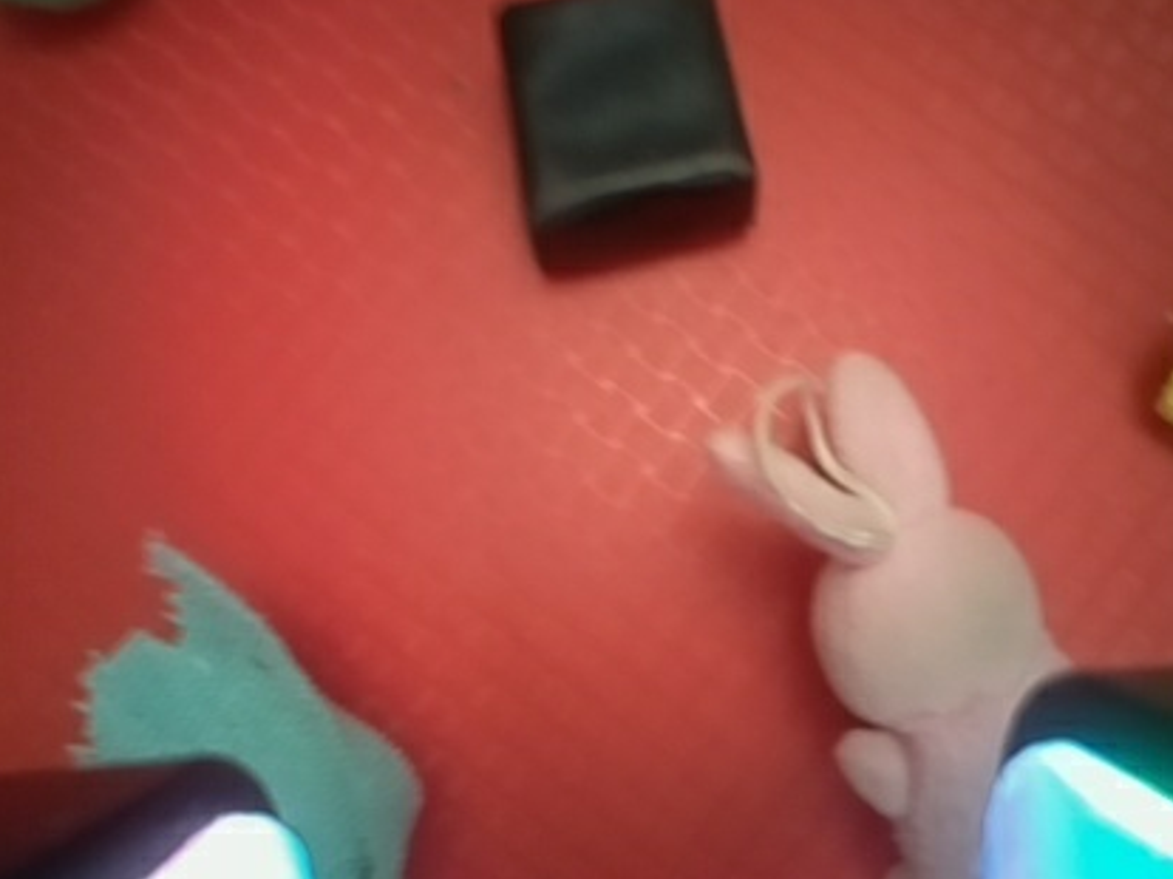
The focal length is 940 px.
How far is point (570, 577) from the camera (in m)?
0.179
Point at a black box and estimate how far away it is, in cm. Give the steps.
Location: (627, 109)
Opposite edges: (516, 139), (734, 89)
Size in pixels = √((734 − 516)² + (139 − 89)²) = 224 px
Physical size ≈ 4.0 cm
Depth = focal length × physical size / size in pixels = 940 × 4.0 / 224 = 16.8 cm
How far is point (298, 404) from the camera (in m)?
0.183
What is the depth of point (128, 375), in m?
0.185
